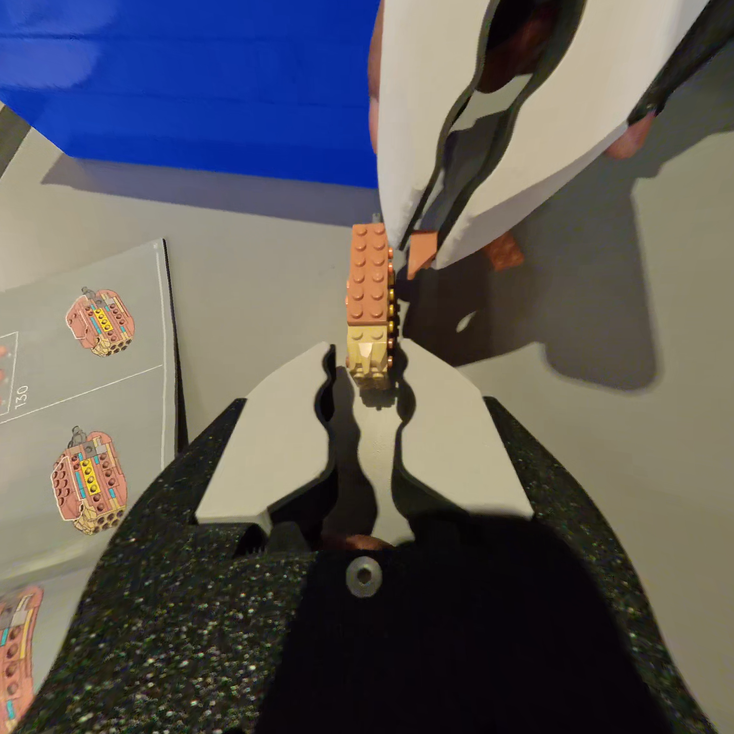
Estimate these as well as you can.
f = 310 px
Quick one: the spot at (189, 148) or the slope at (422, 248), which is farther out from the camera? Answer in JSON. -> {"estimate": "spot at (189, 148)"}
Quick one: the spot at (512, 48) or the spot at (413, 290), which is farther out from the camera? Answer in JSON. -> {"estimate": "spot at (413, 290)"}
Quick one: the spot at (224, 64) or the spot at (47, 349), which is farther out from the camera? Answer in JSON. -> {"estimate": "spot at (47, 349)"}
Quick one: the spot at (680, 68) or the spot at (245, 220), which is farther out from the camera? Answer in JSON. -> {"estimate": "spot at (245, 220)"}
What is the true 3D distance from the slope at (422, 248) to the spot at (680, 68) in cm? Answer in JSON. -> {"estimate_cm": 6.6}
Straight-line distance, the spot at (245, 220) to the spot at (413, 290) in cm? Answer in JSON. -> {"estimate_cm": 12.4}
